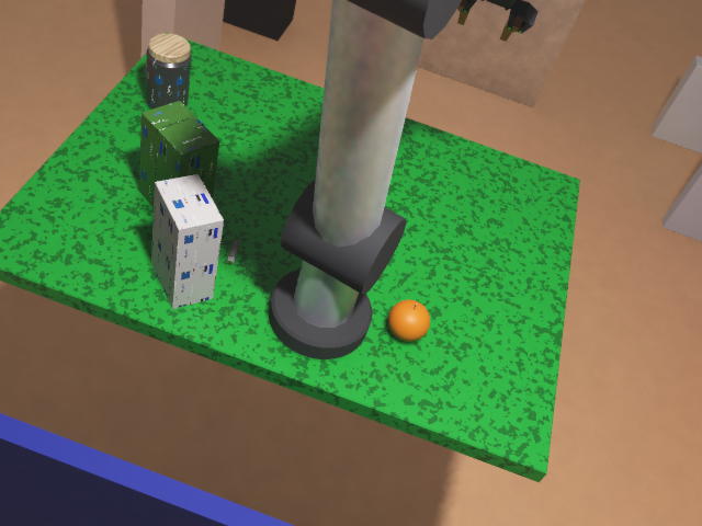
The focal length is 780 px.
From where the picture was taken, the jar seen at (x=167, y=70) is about 1.263 m away.
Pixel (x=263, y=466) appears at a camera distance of 1.974 m.
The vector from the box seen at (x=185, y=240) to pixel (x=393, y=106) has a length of 0.368 m.
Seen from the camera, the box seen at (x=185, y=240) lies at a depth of 0.971 m.
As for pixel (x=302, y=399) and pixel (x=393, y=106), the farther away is pixel (x=302, y=399).
